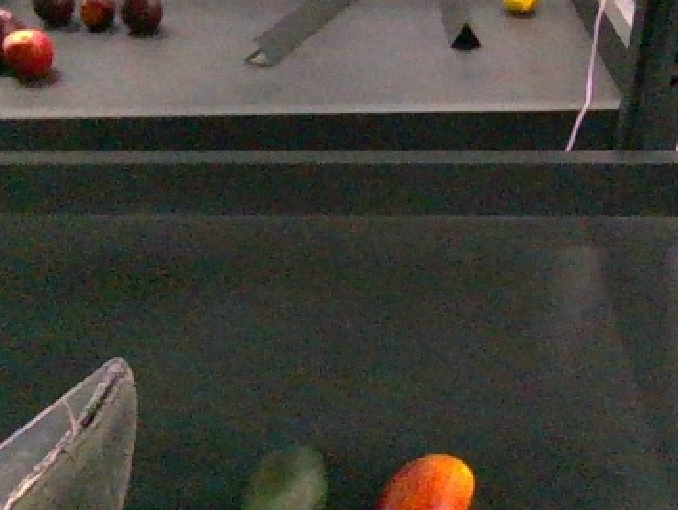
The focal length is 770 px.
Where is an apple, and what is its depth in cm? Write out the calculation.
Pixel: (25, 48)
Edge pixels: (27, 29), (27, 79)
Size in pixels = 79 - 29 = 50 px
Actual size: about 7.9 cm
Distance from the camera = focal length * actual size / size in pixels = 770 * 7.9 / 50 = 121.7 cm
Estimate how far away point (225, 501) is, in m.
0.542
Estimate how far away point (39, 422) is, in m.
0.083
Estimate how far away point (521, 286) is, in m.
0.749
